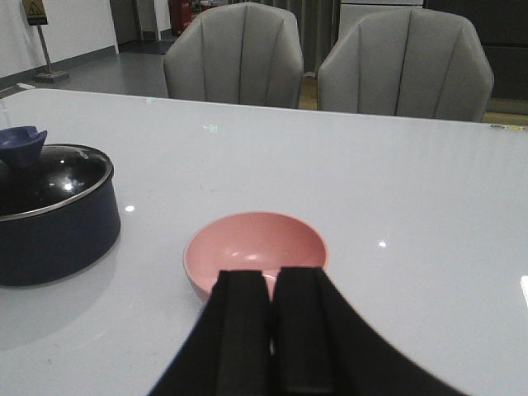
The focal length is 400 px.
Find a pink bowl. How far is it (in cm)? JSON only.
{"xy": [256, 251], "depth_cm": 43.6}
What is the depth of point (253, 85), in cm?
141.9
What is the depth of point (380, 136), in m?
0.773
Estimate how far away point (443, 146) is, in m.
0.730
